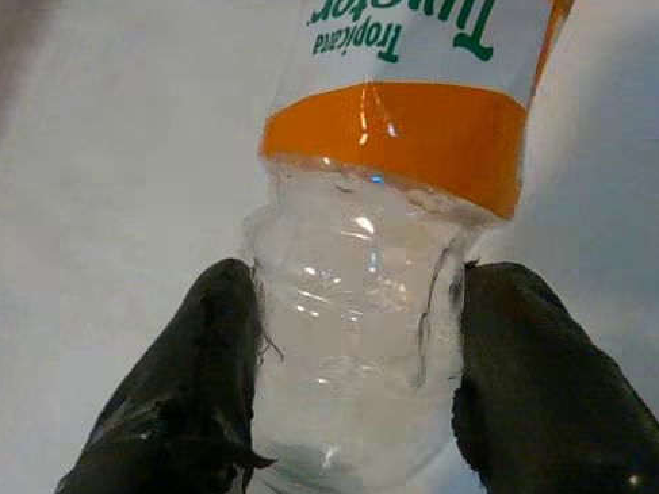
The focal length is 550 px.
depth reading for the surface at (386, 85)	3 in
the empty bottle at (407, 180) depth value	3 in
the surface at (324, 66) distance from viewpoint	3 in
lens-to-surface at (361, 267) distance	3 in
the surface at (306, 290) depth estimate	4 in
